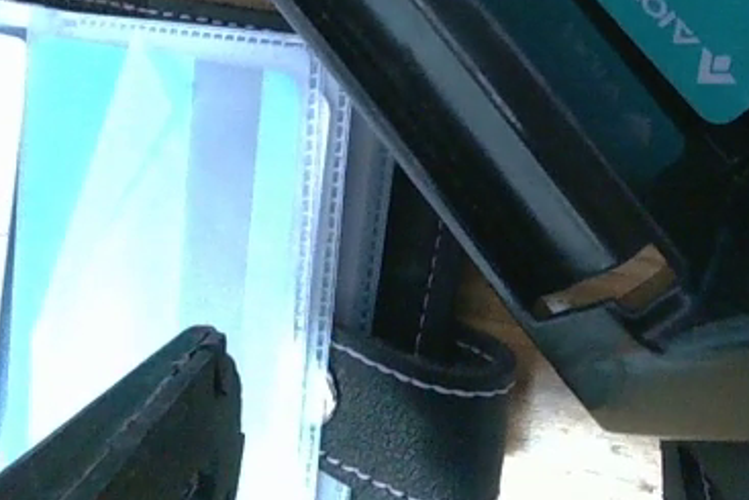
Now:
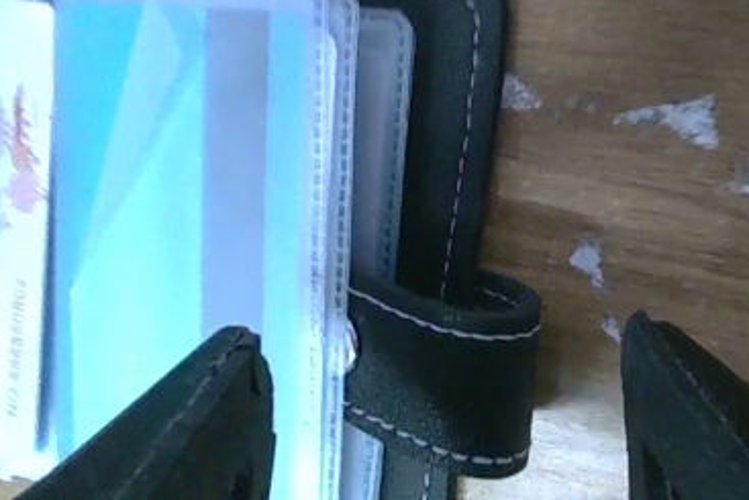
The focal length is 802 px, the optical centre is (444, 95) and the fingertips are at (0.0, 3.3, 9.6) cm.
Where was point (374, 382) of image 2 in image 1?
[351, 433]
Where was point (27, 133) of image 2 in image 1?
out of view
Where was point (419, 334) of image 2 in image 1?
[400, 388]
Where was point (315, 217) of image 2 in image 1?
[300, 272]
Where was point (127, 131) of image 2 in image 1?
[103, 175]
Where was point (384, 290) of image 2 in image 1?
[364, 344]
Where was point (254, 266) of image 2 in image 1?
[233, 312]
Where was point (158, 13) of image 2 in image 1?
[143, 60]
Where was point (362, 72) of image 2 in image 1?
[353, 134]
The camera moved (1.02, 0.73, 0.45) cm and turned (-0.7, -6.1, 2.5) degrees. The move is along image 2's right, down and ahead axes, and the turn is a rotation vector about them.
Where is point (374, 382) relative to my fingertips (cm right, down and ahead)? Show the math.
Same point in image 1: (351, 433)
Lens distortion: small
Without the rotation = (351, 433) rotated by (0.7, 6.1, -2.5) degrees = (451, 421)
Shift in x = 451 − 374 = 77 px
Pixels from centre = 451 − 444 = 7 px
Depth = (focal length × move right − pixels from centre × move ahead) / shift = (802 × 1.02 − 7 × 0.45) / 77 = (818.04 − 3.15) / 77 = 814.89 / 77 = 10.6 cm
Right of the camera = (x − centre x) × depth / focal length = (374 − 444) × 10.6 / 802 = -0.9 cm
Down from the camera = (y − centre y) × depth / focal length = (382 − 95) × 10.6 / 802 = 3.8 cm
From the fingertips = (right, down, depth) − fingertips = (-0.9, 3.8, 10.6) − (0.0, 3.3, 9.6) = (-0.9, 0.5, 1.0) cm
Would the fingertips close on that exact spot? maybe
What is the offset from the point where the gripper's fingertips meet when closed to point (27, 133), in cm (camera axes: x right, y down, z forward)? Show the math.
Same point in image 1: out of view, so can't triangulate
Depth ≈ 13.8 cm
Right of the camera = (x − centre x) × depth / focal length = (27 − 444) × 13.8 / 802 = -7.2 cm
Down from the camera = (y − centre y) × depth / focal length = (133 − 95) × 13.8 / 802 = 0.7 cm
From the fingertips = (right, down, depth) − fingertips = (-7.2, 0.7, 13.8) − (0.0, 3.3, 9.6) = (-7.2, -2.6, 4.2) cm
Would the fingertips close on that exact spot? no
